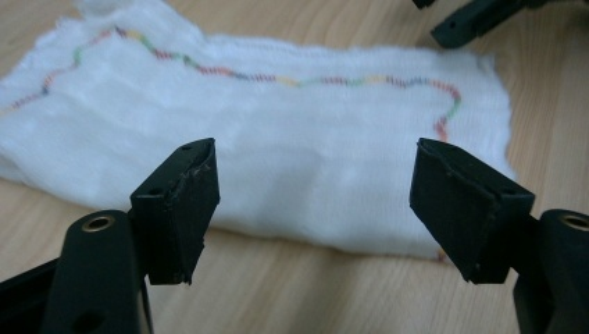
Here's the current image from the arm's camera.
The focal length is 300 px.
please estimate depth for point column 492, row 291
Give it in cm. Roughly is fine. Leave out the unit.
13
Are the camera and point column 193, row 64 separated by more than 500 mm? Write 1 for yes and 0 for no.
0
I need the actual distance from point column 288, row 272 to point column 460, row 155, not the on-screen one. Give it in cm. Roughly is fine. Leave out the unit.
8
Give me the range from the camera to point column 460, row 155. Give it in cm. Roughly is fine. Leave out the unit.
9
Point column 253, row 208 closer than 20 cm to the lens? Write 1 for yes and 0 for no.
1
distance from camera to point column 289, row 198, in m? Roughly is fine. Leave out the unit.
0.14
